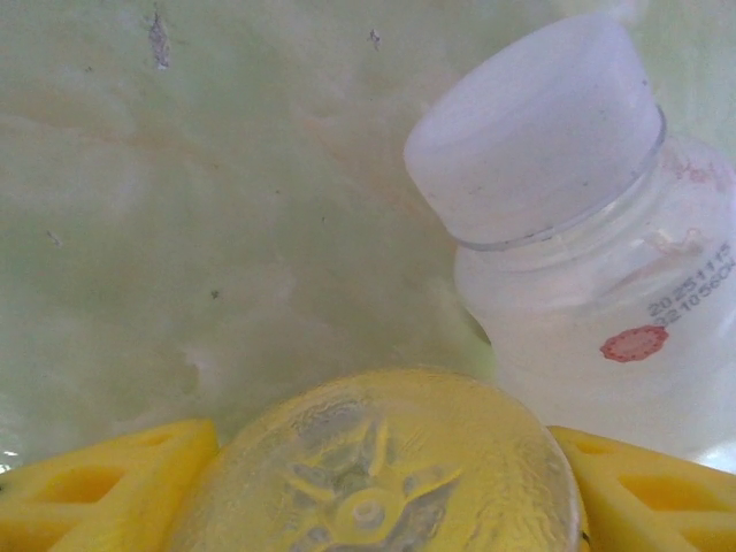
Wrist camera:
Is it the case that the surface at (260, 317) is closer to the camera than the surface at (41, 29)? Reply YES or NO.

NO

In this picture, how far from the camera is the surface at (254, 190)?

Its depth is about 0.095 m.

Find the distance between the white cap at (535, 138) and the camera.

0.067 m or so.

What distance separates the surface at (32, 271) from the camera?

Close to 0.081 m.

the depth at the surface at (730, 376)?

It's about 0.083 m away.

